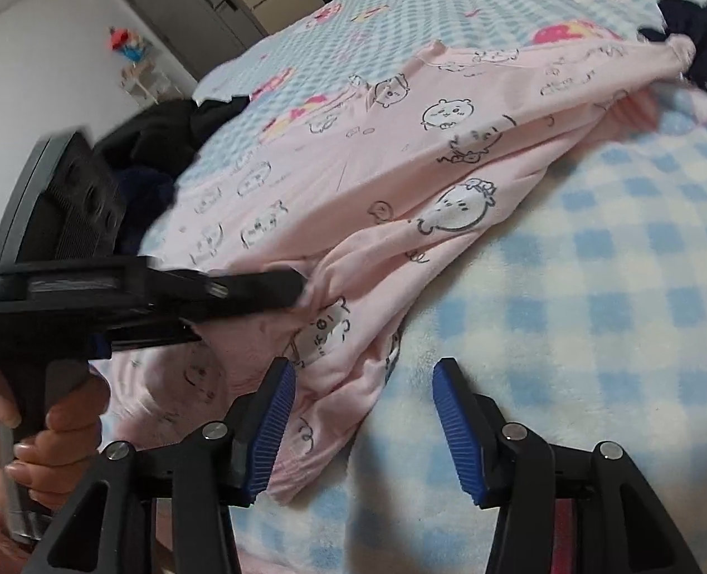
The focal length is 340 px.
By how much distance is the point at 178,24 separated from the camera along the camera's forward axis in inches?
77.17

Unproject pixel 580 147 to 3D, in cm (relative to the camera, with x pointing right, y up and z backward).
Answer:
(11.2, 6.8, -13.2)

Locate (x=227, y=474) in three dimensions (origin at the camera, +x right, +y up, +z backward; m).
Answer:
(-0.028, -0.042, -0.065)

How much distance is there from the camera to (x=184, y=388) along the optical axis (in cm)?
18.6

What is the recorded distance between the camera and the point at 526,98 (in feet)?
0.575

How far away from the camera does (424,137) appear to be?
0.207 metres

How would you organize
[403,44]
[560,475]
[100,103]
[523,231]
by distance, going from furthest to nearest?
[100,103], [403,44], [523,231], [560,475]

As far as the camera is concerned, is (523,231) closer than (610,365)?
No

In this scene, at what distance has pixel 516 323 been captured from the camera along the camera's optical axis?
0.355 ft

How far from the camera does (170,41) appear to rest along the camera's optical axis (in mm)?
2114

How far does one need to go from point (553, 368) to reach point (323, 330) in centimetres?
9.1

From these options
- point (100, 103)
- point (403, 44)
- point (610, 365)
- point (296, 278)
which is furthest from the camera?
point (100, 103)

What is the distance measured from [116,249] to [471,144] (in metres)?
0.483

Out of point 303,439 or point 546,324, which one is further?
point 303,439

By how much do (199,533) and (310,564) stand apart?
9.2 cm

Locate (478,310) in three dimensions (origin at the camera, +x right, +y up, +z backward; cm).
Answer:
(4.5, -0.9, -11.8)

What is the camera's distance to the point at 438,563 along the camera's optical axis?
0.264 ft

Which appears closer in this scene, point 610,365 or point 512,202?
point 610,365

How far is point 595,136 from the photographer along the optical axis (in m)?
0.131

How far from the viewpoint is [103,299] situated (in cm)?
8.3

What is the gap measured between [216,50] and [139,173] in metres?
2.640

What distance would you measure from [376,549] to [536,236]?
13.0cm

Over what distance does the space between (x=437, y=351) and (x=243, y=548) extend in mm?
130
